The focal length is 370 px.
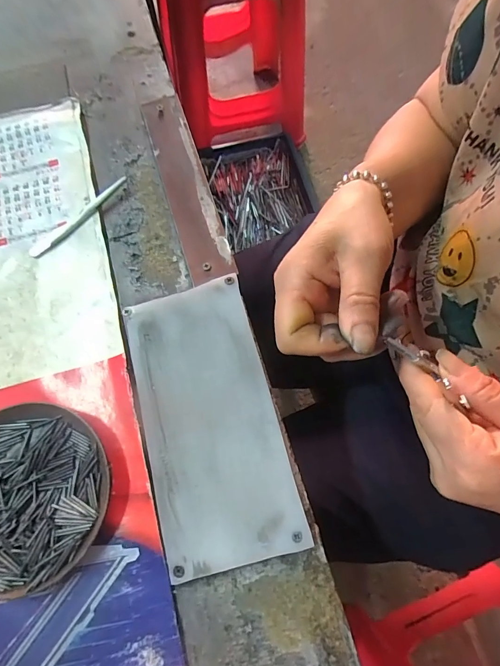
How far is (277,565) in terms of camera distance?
0.236m

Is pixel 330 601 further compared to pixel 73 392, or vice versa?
pixel 73 392

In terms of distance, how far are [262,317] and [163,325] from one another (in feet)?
0.622

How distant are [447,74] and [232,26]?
1.118 meters

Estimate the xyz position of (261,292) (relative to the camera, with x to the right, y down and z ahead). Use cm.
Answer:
(1.4, -4.8, 44.3)

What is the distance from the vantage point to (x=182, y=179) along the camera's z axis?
1.100ft

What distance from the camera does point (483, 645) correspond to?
737 millimetres

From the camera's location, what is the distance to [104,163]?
34.9 centimetres

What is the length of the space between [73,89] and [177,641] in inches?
19.07

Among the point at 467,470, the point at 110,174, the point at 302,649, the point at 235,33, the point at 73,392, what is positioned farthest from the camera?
the point at 235,33

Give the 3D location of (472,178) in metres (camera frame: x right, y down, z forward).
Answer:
(0.175, -0.121, 0.290)

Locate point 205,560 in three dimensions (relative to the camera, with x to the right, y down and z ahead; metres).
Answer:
(-0.029, 0.146, 0.231)

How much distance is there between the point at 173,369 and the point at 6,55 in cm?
40.7

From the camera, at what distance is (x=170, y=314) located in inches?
11.29

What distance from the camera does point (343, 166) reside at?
1190 millimetres

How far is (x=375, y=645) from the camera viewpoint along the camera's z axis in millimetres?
626

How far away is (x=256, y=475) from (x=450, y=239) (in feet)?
0.769

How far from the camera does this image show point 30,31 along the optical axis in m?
0.420

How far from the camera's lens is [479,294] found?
0.871ft

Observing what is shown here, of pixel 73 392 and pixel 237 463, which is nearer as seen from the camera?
pixel 237 463

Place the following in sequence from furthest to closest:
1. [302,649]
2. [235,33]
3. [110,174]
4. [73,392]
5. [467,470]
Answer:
[235,33], [110,174], [73,392], [302,649], [467,470]

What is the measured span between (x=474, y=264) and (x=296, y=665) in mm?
288

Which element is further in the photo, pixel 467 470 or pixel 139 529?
pixel 139 529
